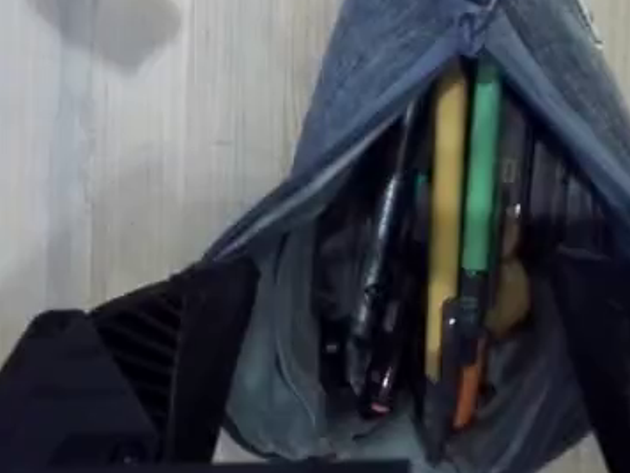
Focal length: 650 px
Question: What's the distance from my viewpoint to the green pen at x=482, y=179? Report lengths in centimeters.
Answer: 21.5 cm

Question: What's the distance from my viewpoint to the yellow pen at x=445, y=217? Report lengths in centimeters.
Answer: 21.8 cm

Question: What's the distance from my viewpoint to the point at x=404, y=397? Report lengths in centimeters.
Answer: 25.2 cm

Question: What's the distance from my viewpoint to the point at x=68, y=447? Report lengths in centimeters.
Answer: 11.8 cm

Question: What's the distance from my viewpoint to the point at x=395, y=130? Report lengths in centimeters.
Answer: 22.5 cm

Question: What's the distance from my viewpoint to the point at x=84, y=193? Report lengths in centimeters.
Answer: 31.9 cm

